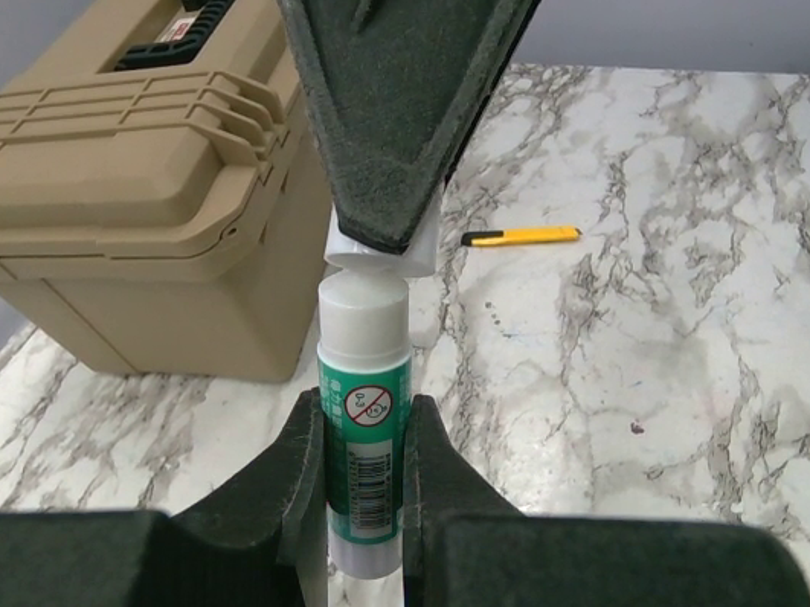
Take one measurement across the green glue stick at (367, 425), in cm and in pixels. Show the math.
Actual span ≈ 1.6 cm
Opposite edges: (327, 425), (406, 425)
Span in the image = 406 − 327 = 79 px
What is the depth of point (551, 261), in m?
0.52
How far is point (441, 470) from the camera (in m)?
0.10
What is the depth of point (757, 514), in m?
0.37
